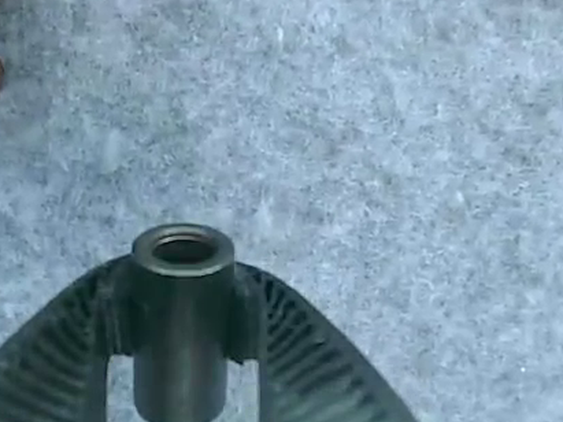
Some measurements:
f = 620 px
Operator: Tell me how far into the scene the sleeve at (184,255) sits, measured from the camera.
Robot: 0.121m
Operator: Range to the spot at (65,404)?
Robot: 0.088m
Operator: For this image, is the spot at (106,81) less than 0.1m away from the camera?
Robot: No
